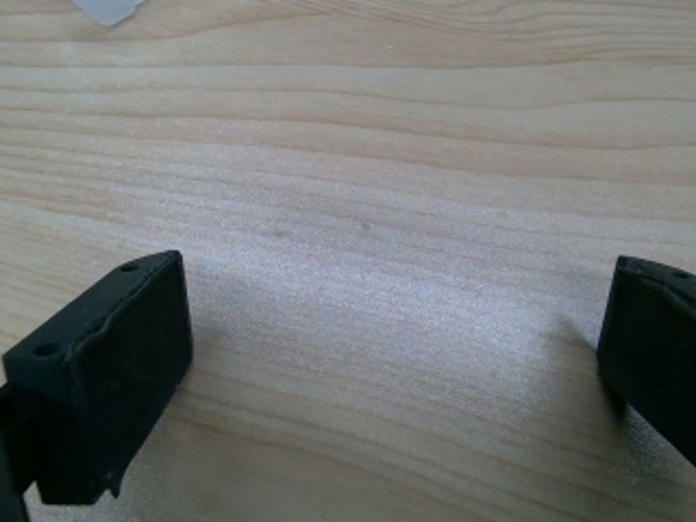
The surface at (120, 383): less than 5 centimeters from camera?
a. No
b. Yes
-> a.
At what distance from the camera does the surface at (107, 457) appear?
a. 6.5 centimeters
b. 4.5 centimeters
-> a.
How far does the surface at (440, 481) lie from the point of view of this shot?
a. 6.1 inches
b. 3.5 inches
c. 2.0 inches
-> b.
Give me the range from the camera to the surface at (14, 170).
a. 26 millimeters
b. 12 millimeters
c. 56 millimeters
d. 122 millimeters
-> d.
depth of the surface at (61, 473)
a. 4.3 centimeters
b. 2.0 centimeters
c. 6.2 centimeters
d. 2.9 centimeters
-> c.
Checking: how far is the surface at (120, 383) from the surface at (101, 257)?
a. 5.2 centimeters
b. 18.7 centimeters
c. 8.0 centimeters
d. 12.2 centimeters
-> a.
